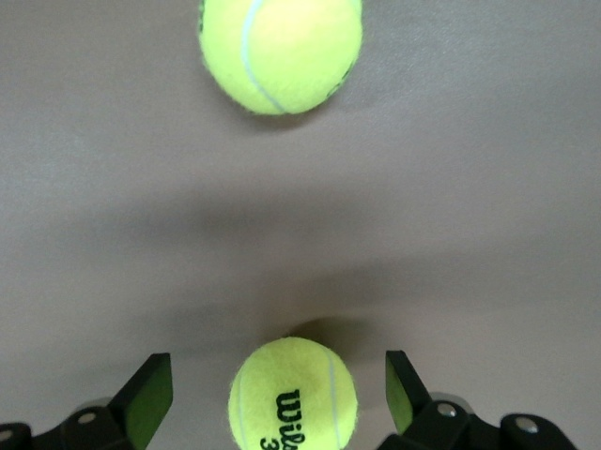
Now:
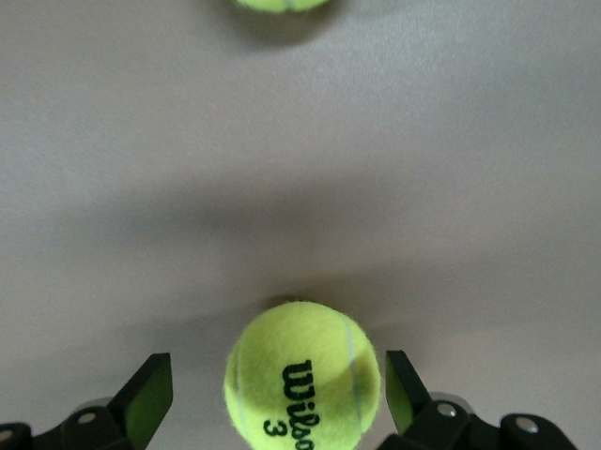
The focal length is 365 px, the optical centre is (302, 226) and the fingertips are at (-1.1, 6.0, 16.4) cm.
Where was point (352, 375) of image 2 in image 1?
[332, 401]
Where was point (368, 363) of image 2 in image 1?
[346, 391]
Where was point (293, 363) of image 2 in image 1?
[285, 392]
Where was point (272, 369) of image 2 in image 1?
[267, 397]
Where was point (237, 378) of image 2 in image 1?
[239, 403]
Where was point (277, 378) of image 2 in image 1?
[271, 404]
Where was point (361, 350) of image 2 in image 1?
[340, 380]
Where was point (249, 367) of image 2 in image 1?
[249, 395]
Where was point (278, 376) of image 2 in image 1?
[272, 403]
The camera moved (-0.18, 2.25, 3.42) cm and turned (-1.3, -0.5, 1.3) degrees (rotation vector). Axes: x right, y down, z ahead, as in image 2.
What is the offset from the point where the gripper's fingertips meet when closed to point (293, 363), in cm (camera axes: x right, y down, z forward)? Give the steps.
Same point in image 1: (285, 392)
Lens distortion: small
With the camera's turn undone = (285, 392) rotated by (1.3, 0.5, -1.3) degrees = (292, 382)
Shift in y = 382 - 363 = 19 px
Pixels from centre = 382 - 226 = 156 px
Depth = (focal length · move down - pixels from centre · move ahead) / shift = (365 · 2.25 - 156 · 3.42) / 19 = (821.25 - 533.52) / 19 = 287.73 / 19 = 15.1 cm
Right of the camera = (x - centre x) · depth / focal length = (293 - 302) · 15.1 / 365 = -0.4 cm
Down from the camera = (y - centre y) · depth / focal length = (363 - 226) · 15.1 / 365 = 5.7 cm
From the fingertips = (right, down, depth) - fingertips = (-0.4, 5.7, 15.1) - (-1.1, 6.0, 16.4) = (0.7, -0.3, -1.3) cm
Would the fingertips close on that exact spot? yes
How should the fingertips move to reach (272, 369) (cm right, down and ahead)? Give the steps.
Same point in image 1: (267, 397)
Lens distortion: small
With the camera's turn undone = (267, 397) rotated by (1.3, 0.5, -1.3) degrees = (274, 388)
Shift in y = 388 - 369 = 19 px
Pixels from centre = 388 - 226 = 162 px
Depth = (focal length · move down - pixels from centre · move ahead) / shift = (365 · 2.25 - 162 · 3.42) / 19 = (821.25 - 554.04) / 19 = 267.21 / 19 = 14.1 cm
Right of the camera = (x - centre x) · depth / focal length = (272 - 302) · 14.1 / 365 = -1.2 cm
Down from the camera = (y - centre y) · depth / focal length = (369 - 226) · 14.1 / 365 = 5.5 cm
From the fingertips = (right, down, depth) - fingertips = (-1.2, 5.5, 14.1) - (-1.1, 6.0, 16.4) = (-0.1, -0.5, -2.3) cm
Would the fingertips close on that exact spot? yes
